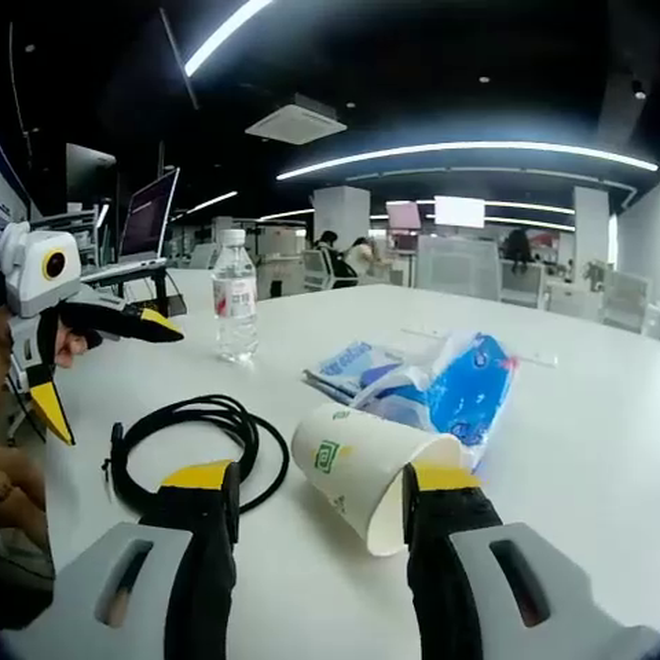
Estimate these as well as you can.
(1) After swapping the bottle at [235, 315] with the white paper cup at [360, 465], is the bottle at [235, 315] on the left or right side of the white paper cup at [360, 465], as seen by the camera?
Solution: right
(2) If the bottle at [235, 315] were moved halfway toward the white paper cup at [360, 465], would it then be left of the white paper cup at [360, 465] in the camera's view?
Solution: yes
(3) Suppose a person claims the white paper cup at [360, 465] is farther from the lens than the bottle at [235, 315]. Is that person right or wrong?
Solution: wrong
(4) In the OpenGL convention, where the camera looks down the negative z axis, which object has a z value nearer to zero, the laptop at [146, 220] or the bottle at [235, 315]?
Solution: the bottle
